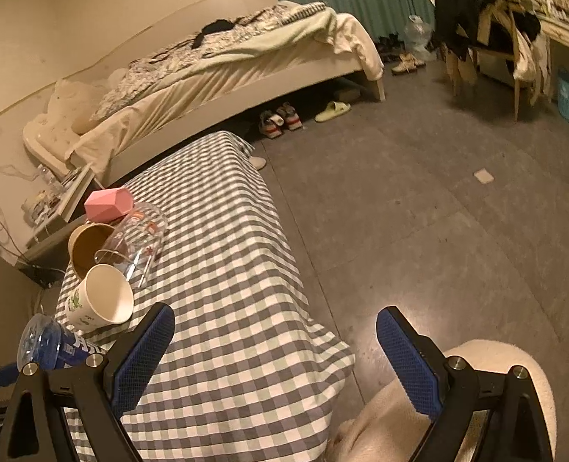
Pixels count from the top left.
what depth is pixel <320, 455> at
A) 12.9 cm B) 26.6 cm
A
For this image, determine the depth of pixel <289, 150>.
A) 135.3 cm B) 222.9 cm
A
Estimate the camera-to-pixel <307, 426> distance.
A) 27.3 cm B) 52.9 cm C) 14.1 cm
C
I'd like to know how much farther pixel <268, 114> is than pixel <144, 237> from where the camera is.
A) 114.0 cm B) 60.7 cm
A
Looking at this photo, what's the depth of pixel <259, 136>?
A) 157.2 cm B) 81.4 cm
A
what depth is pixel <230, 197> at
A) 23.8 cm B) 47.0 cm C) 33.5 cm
C
